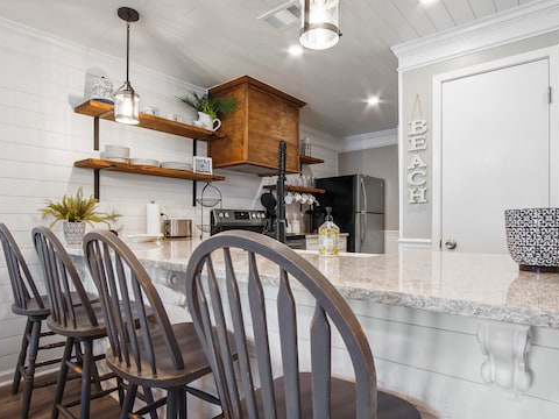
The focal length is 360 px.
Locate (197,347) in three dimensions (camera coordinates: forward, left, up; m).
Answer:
(1.19, 0.27, -0.46)

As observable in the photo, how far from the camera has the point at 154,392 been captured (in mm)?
1839

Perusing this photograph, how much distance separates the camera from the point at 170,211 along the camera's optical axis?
3345 millimetres

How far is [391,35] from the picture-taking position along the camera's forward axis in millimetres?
2605

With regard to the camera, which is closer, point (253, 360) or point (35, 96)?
point (253, 360)

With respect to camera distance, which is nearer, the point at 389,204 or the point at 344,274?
the point at 344,274

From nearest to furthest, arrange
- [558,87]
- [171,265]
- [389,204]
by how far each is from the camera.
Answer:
[171,265] → [558,87] → [389,204]

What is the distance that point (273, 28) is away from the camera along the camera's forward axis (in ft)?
8.22

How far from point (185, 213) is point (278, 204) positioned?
223cm

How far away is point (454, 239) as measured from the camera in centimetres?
258

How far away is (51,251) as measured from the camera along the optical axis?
4.61ft

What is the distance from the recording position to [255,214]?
3946mm

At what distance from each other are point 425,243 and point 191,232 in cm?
198

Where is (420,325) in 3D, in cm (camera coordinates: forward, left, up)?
(93, -37, -31)

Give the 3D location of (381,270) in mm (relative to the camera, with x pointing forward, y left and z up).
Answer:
(991, -285, -171)

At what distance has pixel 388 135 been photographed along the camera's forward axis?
17.2 feet

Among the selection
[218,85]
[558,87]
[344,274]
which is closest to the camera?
[344,274]

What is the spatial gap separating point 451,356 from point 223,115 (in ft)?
10.2

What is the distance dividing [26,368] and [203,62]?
2505 millimetres

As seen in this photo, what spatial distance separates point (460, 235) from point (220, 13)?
2258 mm

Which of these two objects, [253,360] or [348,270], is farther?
[253,360]

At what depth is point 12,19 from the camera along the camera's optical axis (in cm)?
243

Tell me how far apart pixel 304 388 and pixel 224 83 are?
315 centimetres
